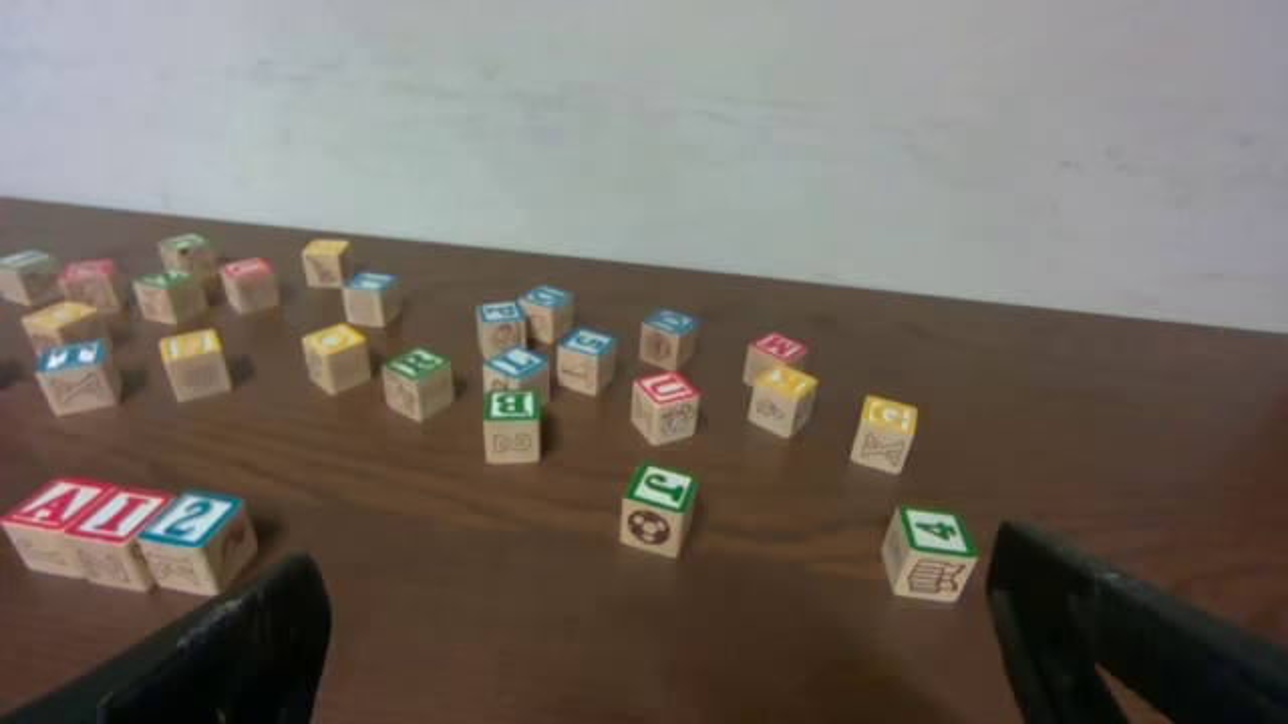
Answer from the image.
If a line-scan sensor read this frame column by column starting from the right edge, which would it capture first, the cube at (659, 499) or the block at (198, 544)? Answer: the cube
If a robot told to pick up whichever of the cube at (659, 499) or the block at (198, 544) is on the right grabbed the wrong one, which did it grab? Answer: the block
